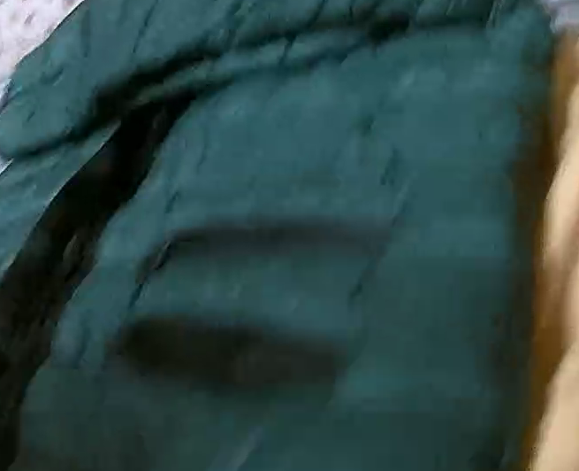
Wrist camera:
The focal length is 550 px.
Given 3 inches, is the spot at pixel column 331, row 413 nearer the camera than that?
No.
how far past the spot at pixel column 536, row 313 is the spot at pixel column 454, row 153, depth-wise
Give it in inches.
1.6
distance camera the spot at pixel column 568, row 448
Give it in inches.
4.5
Does the camera see the spot at pixel column 127, row 275 from a shorter distance than the spot at pixel column 102, row 467?
No.
The spot at pixel column 484, row 235 — depth, in inches?
6.1
